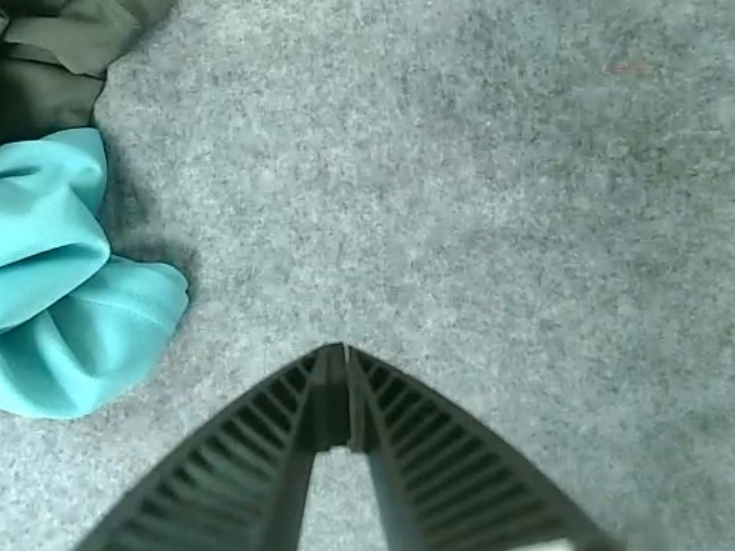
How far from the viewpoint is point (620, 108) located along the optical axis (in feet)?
0.796

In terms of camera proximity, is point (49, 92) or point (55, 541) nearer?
point (49, 92)

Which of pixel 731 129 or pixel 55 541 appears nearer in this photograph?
pixel 731 129

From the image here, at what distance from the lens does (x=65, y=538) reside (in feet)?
0.935

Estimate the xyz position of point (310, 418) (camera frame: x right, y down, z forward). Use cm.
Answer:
(-0.9, 2.4, 11.2)

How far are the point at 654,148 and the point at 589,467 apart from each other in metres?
0.123

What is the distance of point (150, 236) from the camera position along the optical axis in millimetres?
266

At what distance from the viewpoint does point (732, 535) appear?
0.838ft

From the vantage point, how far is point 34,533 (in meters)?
0.286

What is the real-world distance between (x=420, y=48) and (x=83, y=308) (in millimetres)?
154

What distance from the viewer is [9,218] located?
8.88 inches

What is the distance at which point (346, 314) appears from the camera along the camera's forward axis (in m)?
0.262

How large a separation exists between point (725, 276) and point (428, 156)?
0.118 m

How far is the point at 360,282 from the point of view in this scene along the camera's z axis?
0.260 metres

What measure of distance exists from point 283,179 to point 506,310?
99 millimetres

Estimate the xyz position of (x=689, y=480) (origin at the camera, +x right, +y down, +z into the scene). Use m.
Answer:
(0.122, 0.078, 0.255)

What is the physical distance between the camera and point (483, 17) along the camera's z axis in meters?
0.244

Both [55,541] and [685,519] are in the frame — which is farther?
[55,541]

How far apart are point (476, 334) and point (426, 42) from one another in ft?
0.368

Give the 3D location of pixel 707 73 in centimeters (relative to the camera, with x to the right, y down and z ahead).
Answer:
(12.3, -7.3, 23.8)

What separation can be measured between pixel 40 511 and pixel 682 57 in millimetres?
309
